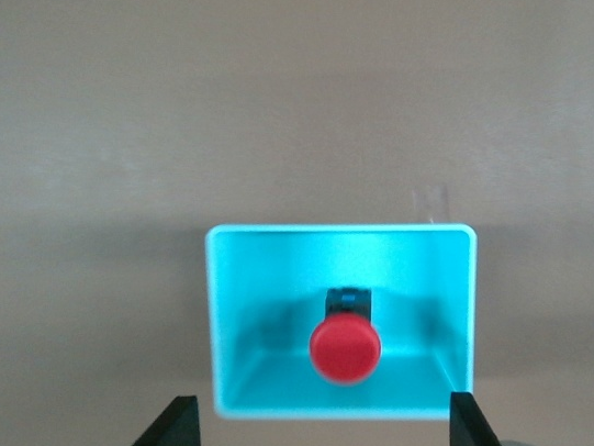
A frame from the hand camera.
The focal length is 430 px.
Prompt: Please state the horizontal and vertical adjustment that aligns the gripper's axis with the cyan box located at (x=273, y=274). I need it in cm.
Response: To line the gripper up with the cyan box located at (x=273, y=274) in its own frame, it should move 4.6 cm to the left and 2.9 cm up.

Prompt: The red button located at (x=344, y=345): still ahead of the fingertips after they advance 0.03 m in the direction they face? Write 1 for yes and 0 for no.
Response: 1

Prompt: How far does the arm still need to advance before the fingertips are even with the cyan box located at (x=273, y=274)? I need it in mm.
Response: The cyan box located at (x=273, y=274) is 137 mm ahead.

